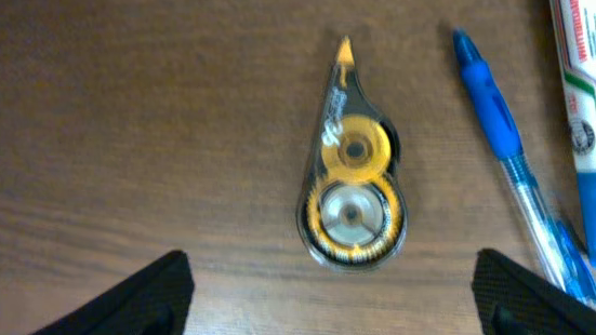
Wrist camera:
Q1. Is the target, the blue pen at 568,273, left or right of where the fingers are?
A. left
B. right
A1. B

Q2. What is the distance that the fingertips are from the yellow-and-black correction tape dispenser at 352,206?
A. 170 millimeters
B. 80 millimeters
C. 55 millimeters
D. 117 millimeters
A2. C

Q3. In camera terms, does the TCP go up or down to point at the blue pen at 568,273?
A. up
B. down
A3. B

